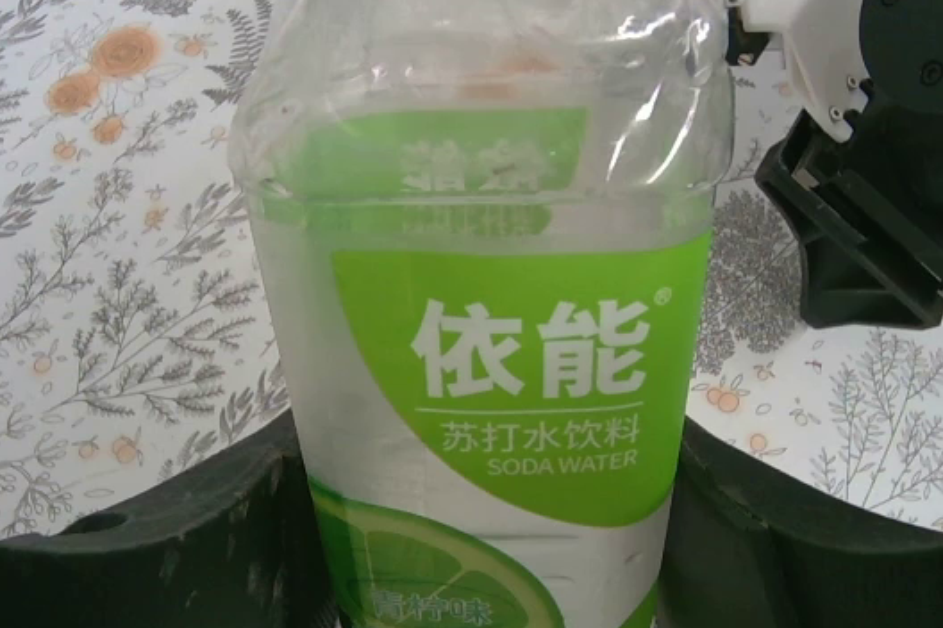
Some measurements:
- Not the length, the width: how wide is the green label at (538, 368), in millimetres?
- Roughly 36 millimetres
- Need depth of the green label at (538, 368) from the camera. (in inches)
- Roughly 3.0 inches
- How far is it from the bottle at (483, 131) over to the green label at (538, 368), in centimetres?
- Roughly 2.6 centimetres
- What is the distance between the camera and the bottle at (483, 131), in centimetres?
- Roughly 6.7 centimetres
